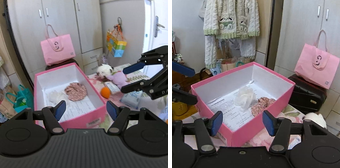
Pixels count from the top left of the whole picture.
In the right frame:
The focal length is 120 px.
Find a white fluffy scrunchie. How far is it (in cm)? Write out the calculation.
Position in the image: (245, 97)
Edges: (238, 105), (252, 88)
Apparent span = √((252 - 238)² + (105 - 88)²) = 22 px
Actual span ≈ 8.4 cm
Depth = focal length × actual span / apparent span = 120 × 8.4 / 22 = 45.8 cm
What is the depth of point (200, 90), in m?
0.364
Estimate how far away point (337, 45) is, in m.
0.653
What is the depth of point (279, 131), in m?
0.077
